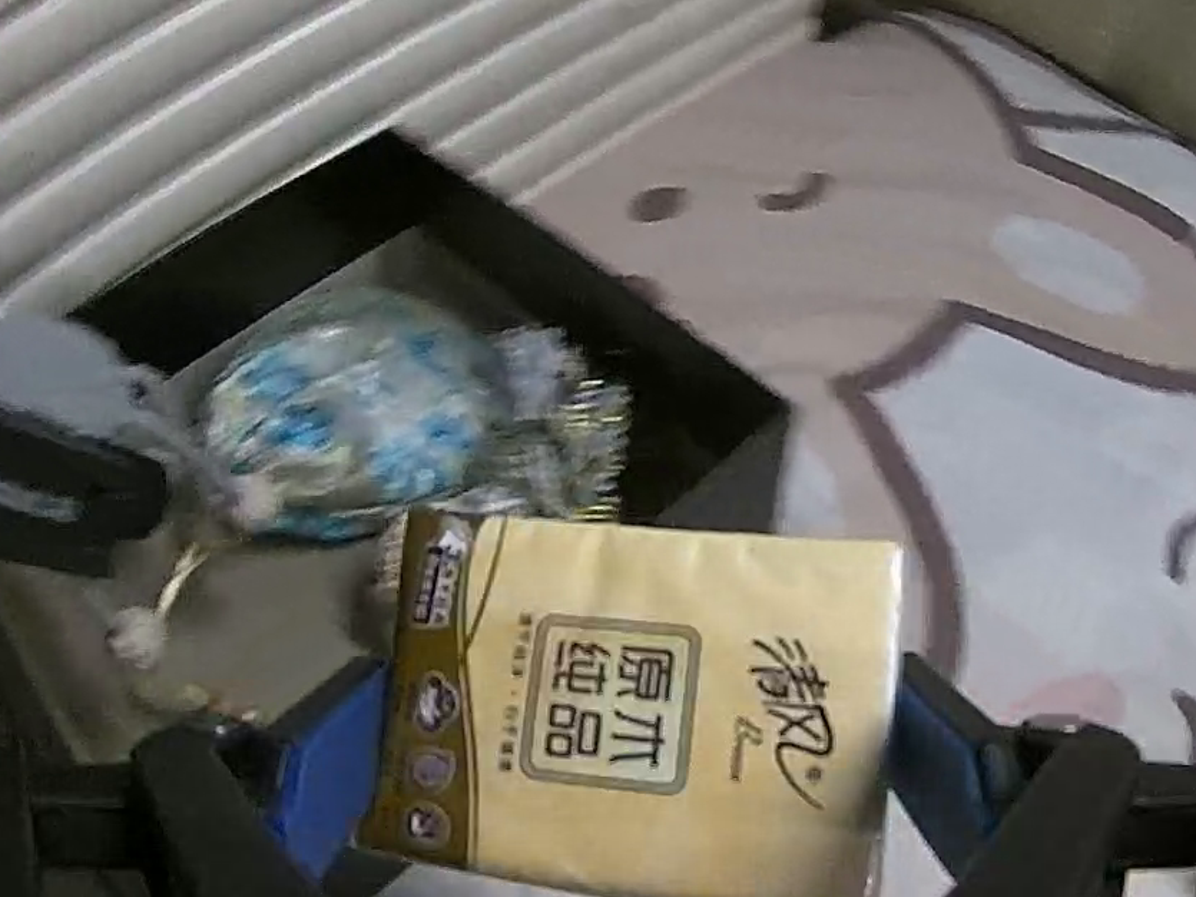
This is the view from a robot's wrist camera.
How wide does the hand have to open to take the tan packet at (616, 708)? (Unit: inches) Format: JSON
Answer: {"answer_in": 2.5}
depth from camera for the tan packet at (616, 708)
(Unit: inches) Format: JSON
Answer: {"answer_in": 5.1}
